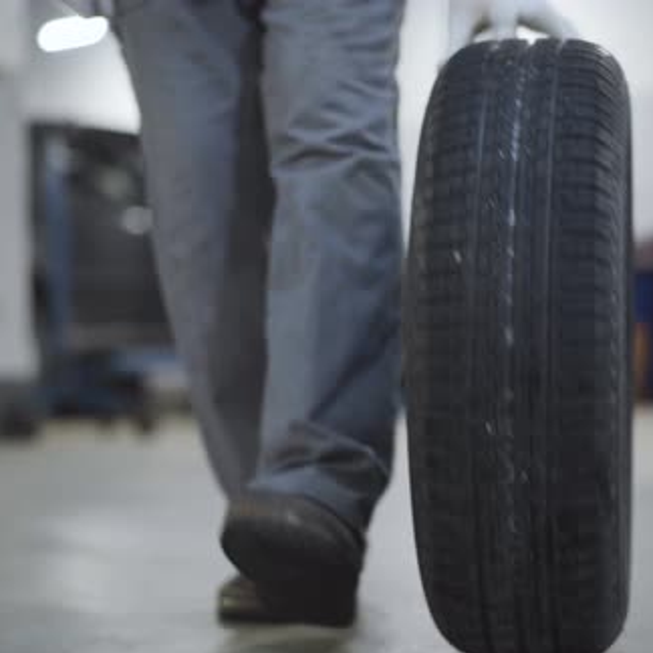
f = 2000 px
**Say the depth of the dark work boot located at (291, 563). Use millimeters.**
About 2123 mm from the camera.

